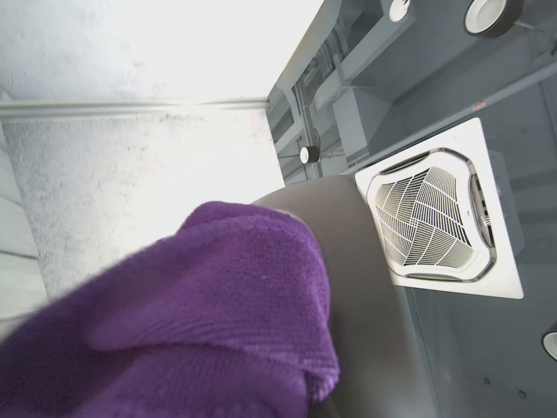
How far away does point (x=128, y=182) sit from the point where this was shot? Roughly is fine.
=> Approx. 667 mm
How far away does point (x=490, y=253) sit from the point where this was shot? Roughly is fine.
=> Approx. 1149 mm
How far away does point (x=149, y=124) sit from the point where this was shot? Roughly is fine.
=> Approx. 696 mm
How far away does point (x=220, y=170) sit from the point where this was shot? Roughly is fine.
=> Approx. 750 mm
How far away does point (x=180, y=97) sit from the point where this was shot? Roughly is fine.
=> Approx. 694 mm
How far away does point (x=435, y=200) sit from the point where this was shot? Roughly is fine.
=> Approx. 1298 mm
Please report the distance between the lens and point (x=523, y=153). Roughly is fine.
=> Approx. 1375 mm
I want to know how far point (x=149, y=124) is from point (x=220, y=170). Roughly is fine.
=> Approx. 238 mm
